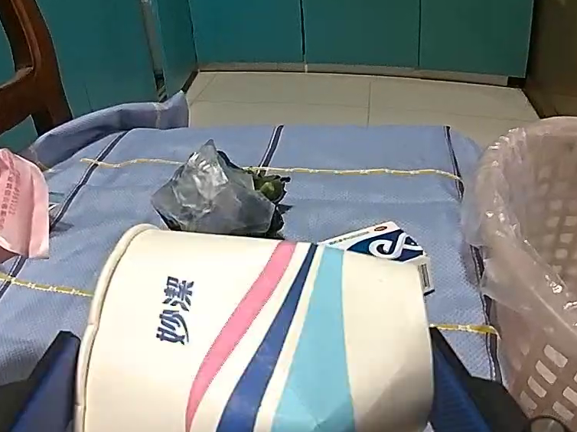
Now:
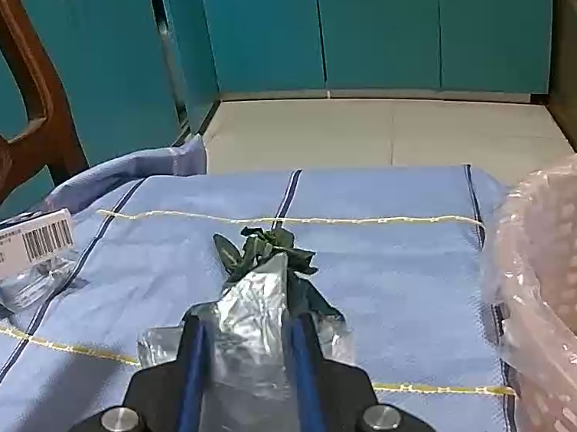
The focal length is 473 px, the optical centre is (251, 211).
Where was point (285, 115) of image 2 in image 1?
[262, 86]
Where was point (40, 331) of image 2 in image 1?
[23, 272]
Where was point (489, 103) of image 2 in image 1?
[466, 84]
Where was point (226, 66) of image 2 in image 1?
[205, 36]
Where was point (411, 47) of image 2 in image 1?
[390, 24]
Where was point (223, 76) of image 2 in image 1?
[202, 45]
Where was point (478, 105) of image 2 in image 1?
[455, 85]
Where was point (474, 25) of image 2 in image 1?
[454, 6]
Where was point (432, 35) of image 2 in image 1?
[412, 14]
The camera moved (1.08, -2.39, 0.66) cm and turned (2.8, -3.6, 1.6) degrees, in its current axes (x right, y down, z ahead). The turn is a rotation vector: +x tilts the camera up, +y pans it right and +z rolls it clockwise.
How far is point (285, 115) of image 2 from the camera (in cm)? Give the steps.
In image 1: (262, 86)
Lens distortion: small
With the camera's turn undone = (262, 86) rotated by (-2.8, 3.6, -1.6) degrees = (288, 109)
Shift in y = 109 - 115 = -6 px, too small to triangulate
Estimated depth ~ 167.4 cm
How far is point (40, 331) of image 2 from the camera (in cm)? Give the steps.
In image 1: (23, 272)
Lens distortion: too large to triangulate
Estimated depth ~ 32.3 cm
